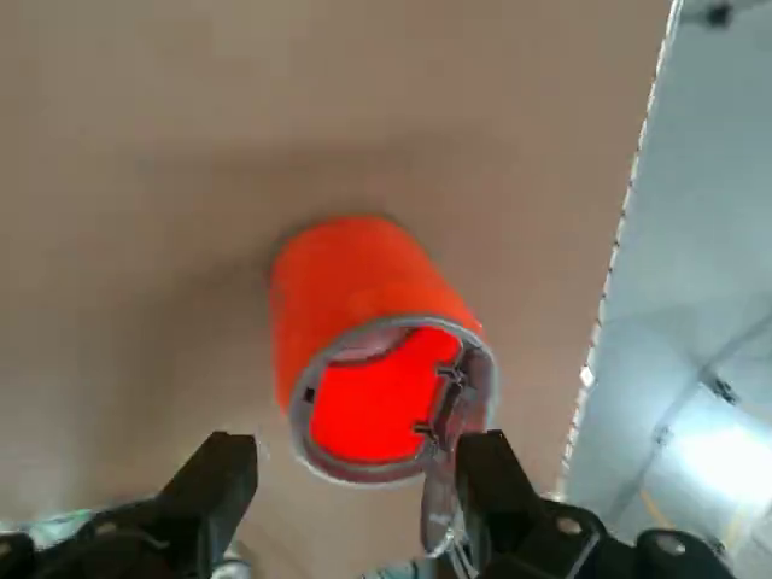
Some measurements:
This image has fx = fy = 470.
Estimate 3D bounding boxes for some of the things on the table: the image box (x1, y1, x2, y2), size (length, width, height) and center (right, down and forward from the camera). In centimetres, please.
- orange cylindrical container: [270, 216, 495, 482]; [18.6, 15.3, 20.3]; [-1.8, 4.5, 44.1] cm

